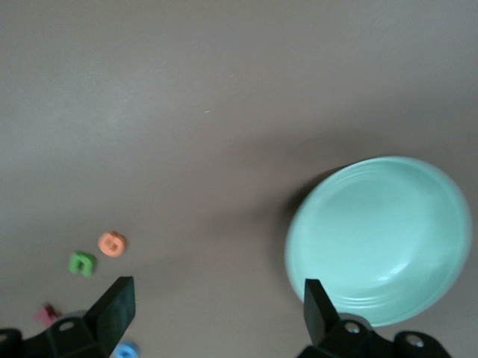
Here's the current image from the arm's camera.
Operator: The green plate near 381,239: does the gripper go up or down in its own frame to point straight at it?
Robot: Down
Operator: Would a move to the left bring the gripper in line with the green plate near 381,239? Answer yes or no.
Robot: No
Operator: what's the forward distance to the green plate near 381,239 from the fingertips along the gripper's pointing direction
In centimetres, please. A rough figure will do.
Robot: Approx. 16 cm
